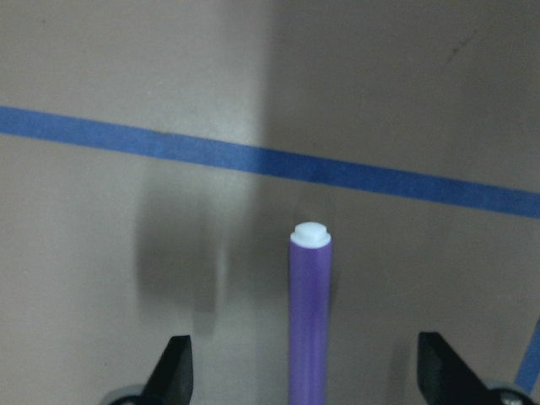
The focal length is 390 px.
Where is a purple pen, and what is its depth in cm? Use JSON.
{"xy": [310, 255], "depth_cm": 15.0}
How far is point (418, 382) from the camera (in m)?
0.147
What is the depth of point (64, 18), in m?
0.131
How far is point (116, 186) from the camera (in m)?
0.147
